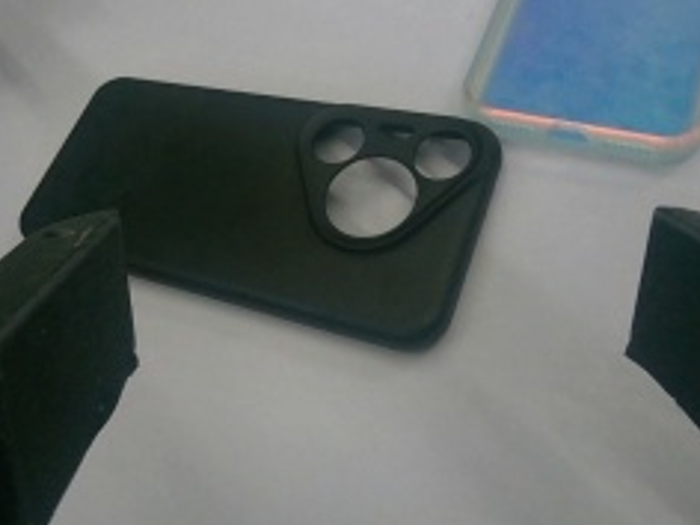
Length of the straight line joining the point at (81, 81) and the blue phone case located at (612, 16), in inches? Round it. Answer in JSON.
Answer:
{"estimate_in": 8}
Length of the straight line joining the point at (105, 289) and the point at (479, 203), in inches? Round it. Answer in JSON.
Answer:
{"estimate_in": 5}
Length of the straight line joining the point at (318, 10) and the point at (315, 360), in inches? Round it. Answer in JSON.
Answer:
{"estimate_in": 6}
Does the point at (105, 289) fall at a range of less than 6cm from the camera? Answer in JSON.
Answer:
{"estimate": false}
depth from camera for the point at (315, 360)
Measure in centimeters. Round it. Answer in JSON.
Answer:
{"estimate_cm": 19}
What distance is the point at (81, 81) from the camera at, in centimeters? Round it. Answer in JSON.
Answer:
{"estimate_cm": 28}
